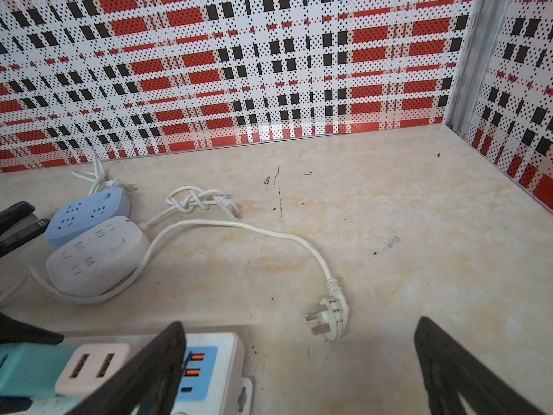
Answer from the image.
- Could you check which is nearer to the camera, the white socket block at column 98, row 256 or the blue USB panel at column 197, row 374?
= blue USB panel
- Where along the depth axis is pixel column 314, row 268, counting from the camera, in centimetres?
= 26.9
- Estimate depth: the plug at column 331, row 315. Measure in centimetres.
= 19.9
